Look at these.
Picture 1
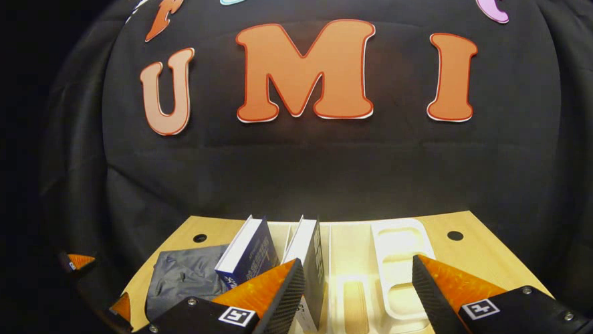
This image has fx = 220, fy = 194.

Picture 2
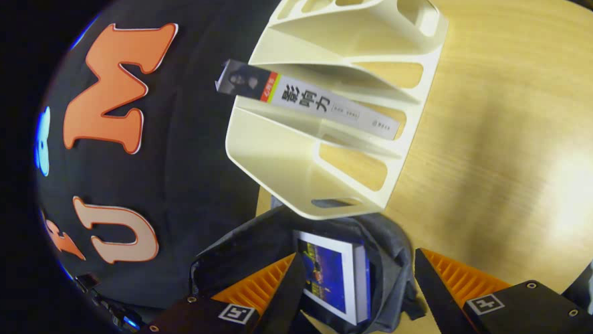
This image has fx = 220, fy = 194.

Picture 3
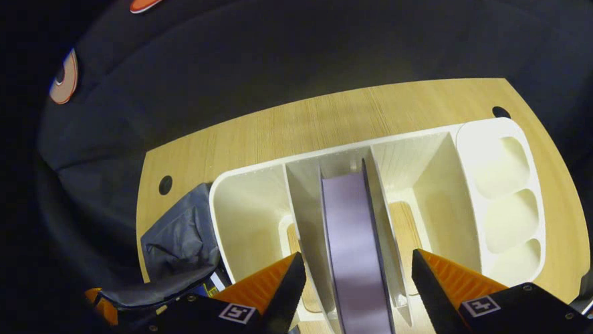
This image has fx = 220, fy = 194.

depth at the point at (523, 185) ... 5 inches
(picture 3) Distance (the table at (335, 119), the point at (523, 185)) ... 14 inches
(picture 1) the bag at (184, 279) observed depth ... 17 inches
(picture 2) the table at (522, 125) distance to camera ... 5 inches
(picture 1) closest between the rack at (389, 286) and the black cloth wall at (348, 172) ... The rack
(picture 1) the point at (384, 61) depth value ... 18 inches
